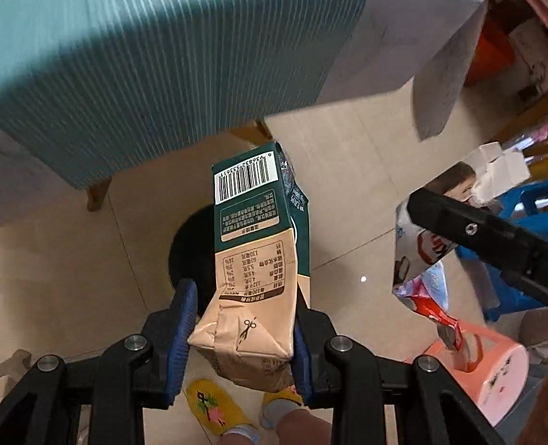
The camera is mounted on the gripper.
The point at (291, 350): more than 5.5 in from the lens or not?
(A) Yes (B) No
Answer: B
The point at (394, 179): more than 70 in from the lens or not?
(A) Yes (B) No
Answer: B
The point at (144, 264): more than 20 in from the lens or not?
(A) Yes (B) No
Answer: A
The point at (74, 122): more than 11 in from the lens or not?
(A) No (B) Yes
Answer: A
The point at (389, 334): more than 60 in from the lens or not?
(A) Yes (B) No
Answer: B
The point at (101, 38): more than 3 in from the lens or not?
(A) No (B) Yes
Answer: B
